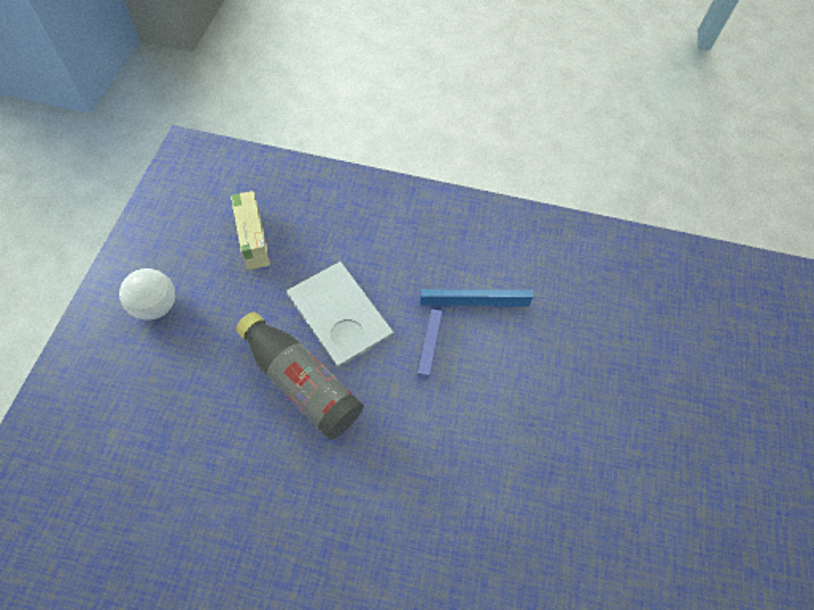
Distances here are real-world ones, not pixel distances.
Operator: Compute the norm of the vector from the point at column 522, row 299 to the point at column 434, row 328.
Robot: 0.109 m
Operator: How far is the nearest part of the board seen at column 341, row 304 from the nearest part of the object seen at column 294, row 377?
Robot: 0.018 m
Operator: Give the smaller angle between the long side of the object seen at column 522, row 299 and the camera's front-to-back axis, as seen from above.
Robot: 84°
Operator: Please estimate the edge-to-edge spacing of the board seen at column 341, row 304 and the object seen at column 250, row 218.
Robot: 0.045 m
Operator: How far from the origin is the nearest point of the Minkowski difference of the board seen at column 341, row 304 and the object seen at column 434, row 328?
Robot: 0.037 m
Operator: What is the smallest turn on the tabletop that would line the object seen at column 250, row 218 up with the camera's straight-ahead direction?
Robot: 21°
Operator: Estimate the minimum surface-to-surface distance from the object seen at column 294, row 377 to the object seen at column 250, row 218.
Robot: 0.076 m
